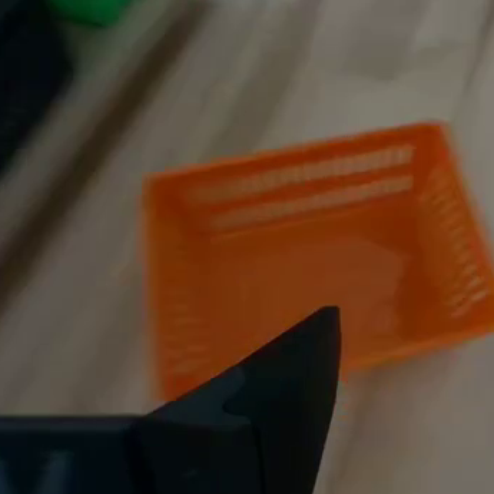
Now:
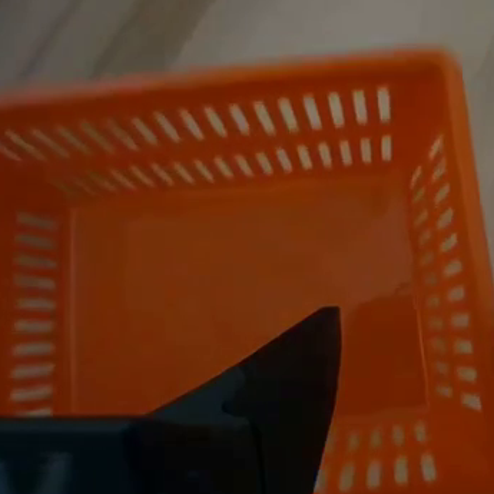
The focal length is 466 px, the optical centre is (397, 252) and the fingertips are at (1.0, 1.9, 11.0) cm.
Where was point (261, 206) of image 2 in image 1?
[330, 229]
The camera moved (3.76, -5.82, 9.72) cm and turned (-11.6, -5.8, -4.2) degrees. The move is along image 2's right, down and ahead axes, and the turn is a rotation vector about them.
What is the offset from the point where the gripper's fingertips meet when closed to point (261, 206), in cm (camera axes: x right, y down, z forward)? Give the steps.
Same point in image 1: (330, 229)
Lens distortion: small
Corrected for the turn = (330, 229) rotated by (11.6, 5.8, 4.2) degrees = (382, 130)
Disparity in x = 382 − 261 = 121 px
Pixels from centre = 382 − 397 = -15 px
Depth = (focal length × move right − pixels from centre × move ahead) / disparity = (466 × 3.76 − (-15) × 9.72) / 121 = (1752.16 − (-145.8)) / 121 = 1897.96 / 121 = 15.7 cm
Right of the camera = (x − centre x) × depth / focal length = (261 − 397) × 15.7 / 466 = -4.6 cm
Down from the camera = (y − centre y) × depth / focal length = (206 − 252) × 15.7 / 466 = -1.5 cm
From the fingertips = (right, down, depth) − fingertips = (-4.6, -1.5, 15.7) − (1.0, 1.9, 11.0) = (-5.6, -3.4, 4.7) cm
Between the fingers? no
